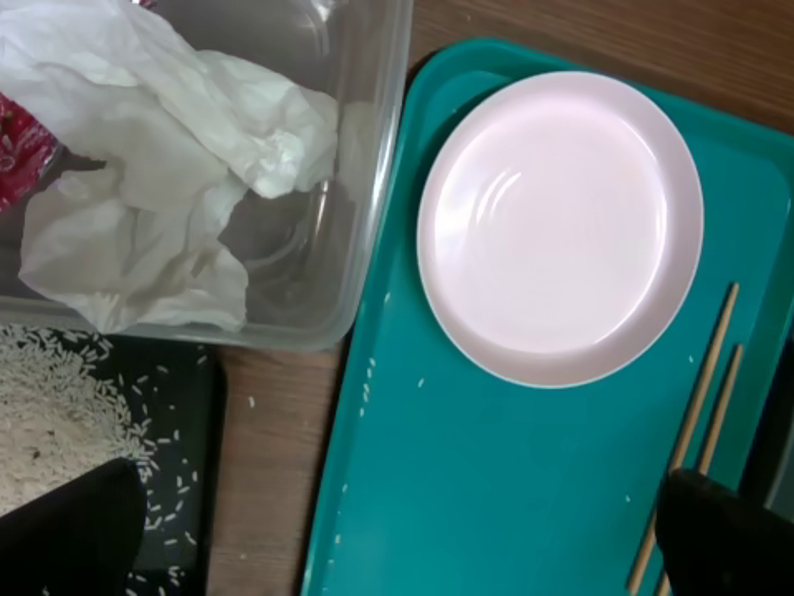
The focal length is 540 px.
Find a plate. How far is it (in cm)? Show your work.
Location: (561, 217)
Edges: (559, 73), (559, 386)
Span in pixels = 386 - 73 = 313 px
True span: about 18.6 cm
Depth = focal length * true span / span in pixels = 540 * 18.6 / 313 = 32.1 cm
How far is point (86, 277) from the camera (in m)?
0.20
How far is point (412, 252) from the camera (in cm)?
31.9
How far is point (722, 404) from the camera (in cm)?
38.4
